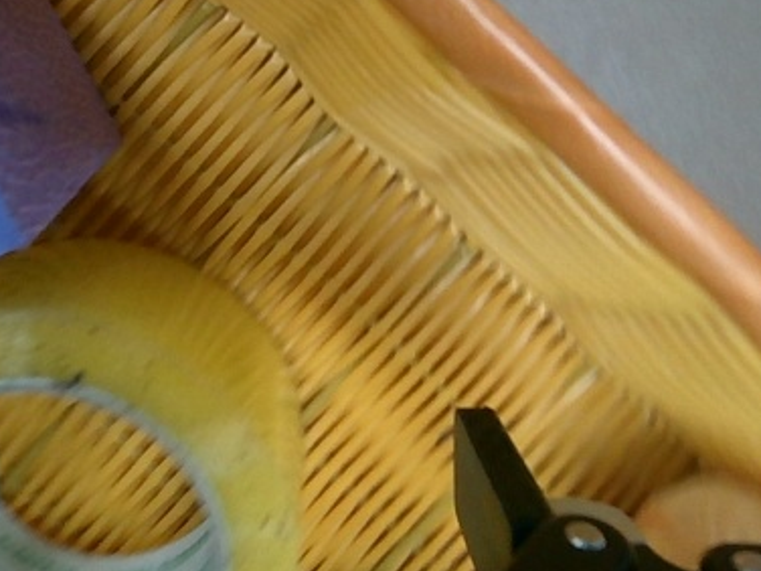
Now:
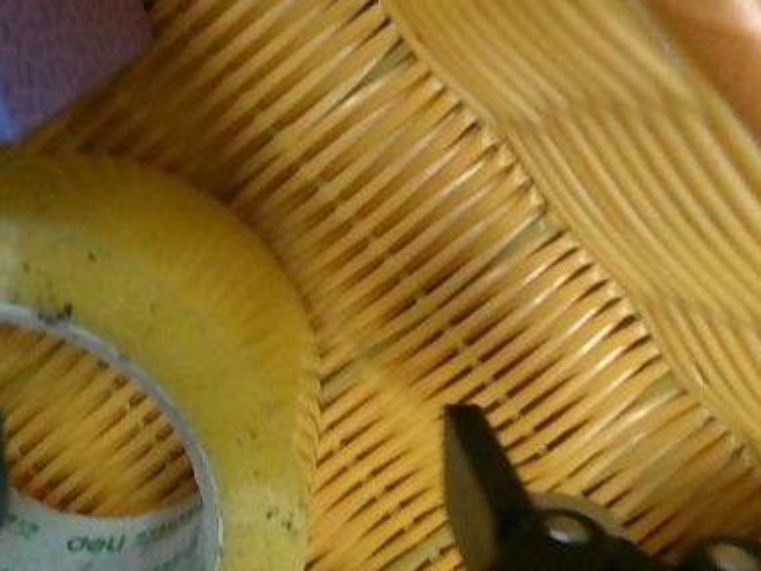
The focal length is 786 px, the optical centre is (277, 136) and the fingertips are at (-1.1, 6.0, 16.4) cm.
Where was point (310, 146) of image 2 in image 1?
[264, 210]
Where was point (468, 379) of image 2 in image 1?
[424, 387]
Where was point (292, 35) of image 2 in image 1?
[236, 121]
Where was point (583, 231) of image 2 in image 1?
[495, 252]
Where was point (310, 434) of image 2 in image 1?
[295, 455]
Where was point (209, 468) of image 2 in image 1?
[209, 494]
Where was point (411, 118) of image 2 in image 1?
[344, 176]
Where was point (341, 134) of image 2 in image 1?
[287, 197]
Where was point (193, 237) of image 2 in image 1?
[175, 301]
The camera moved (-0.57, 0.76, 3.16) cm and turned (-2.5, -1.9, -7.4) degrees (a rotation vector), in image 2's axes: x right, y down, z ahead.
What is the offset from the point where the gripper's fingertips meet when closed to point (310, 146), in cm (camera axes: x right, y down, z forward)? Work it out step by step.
Same point in image 1: (264, 210)
Lens distortion: small
With the camera's turn undone = (264, 210) rotated by (2.5, 1.9, 7.4) degrees = (283, 175)
Shift in y = 175 − 146 = 29 px
Pixels from centre = 175 − 136 = 39 px
Depth = (focal length × move down − pixels from centre × move ahead) ÷ shift = (786 × 0.76 − 39 × 3.16) ÷ 29 = (597.36 − 123.24) ÷ 29 = 474.12 ÷ 29 = 16.3 cm
Right of the camera = (x − centre x) × depth ÷ focal length = (310 − 277) × 16.3 ÷ 786 = 0.7 cm
Down from the camera = (y − centre y) × depth ÷ focal length = (146 − 136) × 16.3 ÷ 786 = 0.2 cm
From the fingertips = (right, down, depth) − fingertips = (0.7, 0.2, 16.3) − (-1.1, 6.0, 16.4) = (1.8, -5.8, -0.1) cm
Would closing now pinch that exact spot? no
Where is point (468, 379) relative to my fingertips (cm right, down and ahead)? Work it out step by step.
Same point in image 1: (424, 387)
Lens distortion: small
With the camera's turn undone = (424, 387) rotated by (2.5, 1.9, 7.4) degrees = (418, 369)
Shift in x = 418 − 468 = -50 px
Pixels from centre = 418 − 277 = 141 px
Depth = (focal length × move right − pixels from centre × move ahead) ÷ shift = (786 × (-0.57) − 141 × 3.16) ÷ (-50) = (-448.02 − 445.56) ÷ (-50) = -893.58 ÷ (-50) = 17.9 cm
Right of the camera = (x − centre x) × depth ÷ focal length = (468 − 277) × 17.9 ÷ 786 = 4.3 cm
Down from the camera = (y − centre y) × depth ÷ focal length = (379 − 136) × 17.9 ÷ 786 = 5.5 cm
From the fingertips = (right, down, depth) − fingertips = (4.3, 5.5, 17.9) − (-1.1, 6.0, 16.4) = (5.4, -0.5, 1.5) cm
Would closing now pinch that exact spot? no
